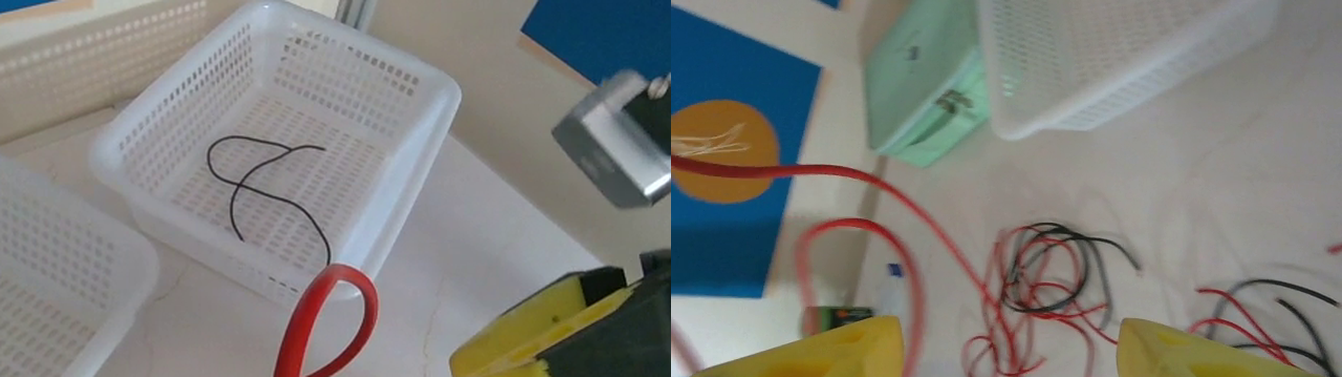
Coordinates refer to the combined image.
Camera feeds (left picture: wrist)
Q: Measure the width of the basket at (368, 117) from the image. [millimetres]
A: Somewhere near 272 mm.
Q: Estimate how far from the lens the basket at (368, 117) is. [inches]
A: 27.1 in or so.
